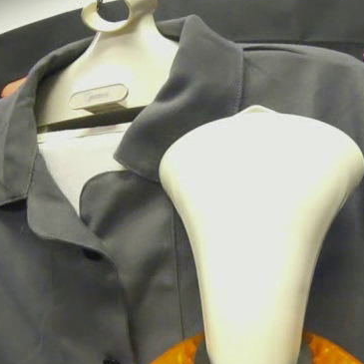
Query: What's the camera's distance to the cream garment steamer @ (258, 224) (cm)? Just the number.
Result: 11.4
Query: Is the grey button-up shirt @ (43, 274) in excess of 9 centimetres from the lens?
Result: yep
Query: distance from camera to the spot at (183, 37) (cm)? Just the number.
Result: 22.3
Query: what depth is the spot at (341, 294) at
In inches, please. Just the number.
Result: 6.7
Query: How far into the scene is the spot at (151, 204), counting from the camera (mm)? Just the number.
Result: 212
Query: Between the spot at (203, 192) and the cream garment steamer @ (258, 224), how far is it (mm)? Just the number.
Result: 27
